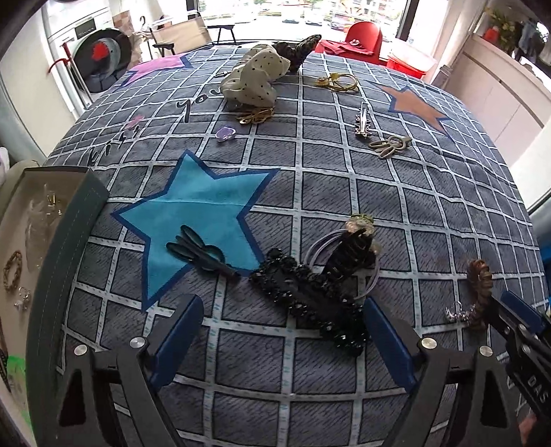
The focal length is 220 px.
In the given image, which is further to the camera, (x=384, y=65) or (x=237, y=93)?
(x=384, y=65)

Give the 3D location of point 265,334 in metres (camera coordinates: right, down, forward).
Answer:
(-0.006, 0.062, 0.114)

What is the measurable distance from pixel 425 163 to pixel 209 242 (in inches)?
8.59

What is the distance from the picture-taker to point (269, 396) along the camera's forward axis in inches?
3.75

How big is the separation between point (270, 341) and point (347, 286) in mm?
57

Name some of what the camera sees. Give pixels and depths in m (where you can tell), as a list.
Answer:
- black beaded hair clip [309, 296]: 0.117 m
- jewelry box [63, 249]
- checked bedspread [407, 213]: 0.157 m
- dark bow clip [201, 252]: 0.135 m
- braided bracelet [12, 269]
- blue star [204, 216]: 0.150 m

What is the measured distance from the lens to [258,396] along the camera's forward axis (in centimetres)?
9.5

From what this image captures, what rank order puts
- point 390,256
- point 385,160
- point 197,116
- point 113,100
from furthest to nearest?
point 113,100 → point 197,116 → point 385,160 → point 390,256

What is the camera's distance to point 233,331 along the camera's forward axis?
0.373 feet

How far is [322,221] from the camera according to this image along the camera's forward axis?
0.493 ft

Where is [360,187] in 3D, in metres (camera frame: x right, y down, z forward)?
(0.066, -0.029, 0.165)

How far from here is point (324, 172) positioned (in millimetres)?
170

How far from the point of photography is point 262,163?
0.579 ft

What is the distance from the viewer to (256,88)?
19.8 centimetres

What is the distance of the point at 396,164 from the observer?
7.24 inches

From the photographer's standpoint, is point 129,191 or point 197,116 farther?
point 197,116

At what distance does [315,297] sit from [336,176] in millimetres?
97

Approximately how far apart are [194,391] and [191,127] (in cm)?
22.5
